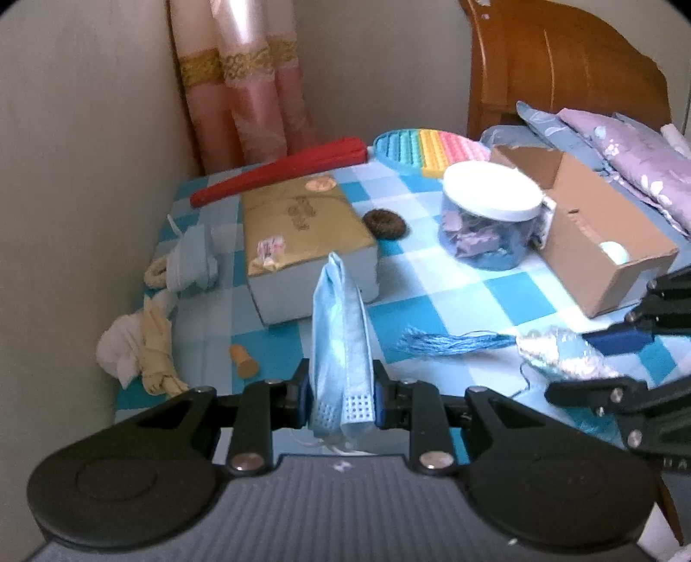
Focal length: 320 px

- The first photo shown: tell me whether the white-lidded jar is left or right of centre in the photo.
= right
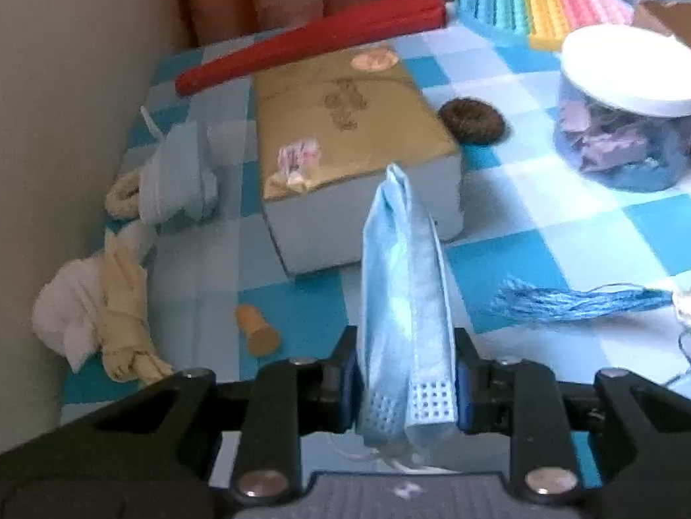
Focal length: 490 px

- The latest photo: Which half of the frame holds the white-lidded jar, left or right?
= right
